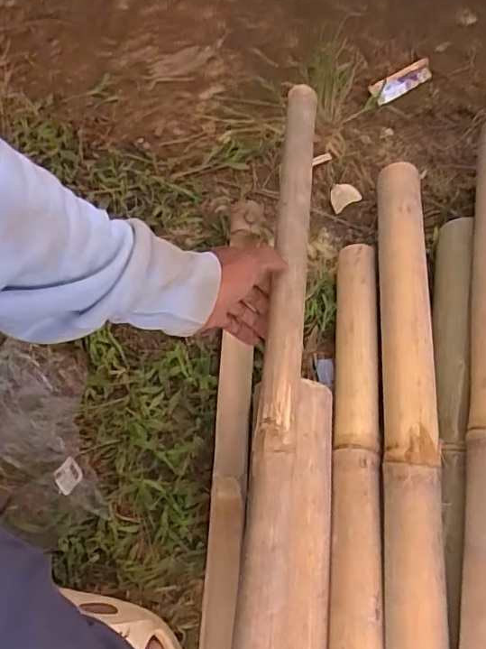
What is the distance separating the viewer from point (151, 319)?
0.442 metres

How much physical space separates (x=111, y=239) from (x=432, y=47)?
66.5cm

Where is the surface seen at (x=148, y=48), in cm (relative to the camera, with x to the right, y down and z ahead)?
(-15.0, -42.9, 90.2)

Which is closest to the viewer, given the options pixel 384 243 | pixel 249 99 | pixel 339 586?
pixel 339 586

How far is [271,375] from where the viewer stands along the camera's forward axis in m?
0.462

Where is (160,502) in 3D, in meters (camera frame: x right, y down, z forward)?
(-0.091, 0.197, 0.585)

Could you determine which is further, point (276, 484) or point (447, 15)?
point (447, 15)

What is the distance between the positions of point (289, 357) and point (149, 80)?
0.600m

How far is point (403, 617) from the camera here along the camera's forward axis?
17.80 inches

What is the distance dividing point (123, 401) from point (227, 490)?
17.3 centimetres

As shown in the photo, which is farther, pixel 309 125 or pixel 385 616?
pixel 309 125

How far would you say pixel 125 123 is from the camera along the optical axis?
834 millimetres

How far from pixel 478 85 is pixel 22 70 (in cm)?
68.1

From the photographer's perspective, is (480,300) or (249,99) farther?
(249,99)

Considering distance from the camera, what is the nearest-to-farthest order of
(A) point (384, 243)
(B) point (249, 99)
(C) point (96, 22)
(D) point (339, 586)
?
(D) point (339, 586) < (A) point (384, 243) < (B) point (249, 99) < (C) point (96, 22)

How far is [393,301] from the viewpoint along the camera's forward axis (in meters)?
0.596

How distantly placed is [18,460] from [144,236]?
354 mm

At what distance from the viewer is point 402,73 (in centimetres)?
82.8

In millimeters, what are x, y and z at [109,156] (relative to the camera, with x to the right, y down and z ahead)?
(-192, -238, 808)

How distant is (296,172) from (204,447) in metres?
0.317

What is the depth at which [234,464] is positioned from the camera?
59.2 cm

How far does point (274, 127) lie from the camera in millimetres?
798

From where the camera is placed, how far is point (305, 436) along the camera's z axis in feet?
1.763
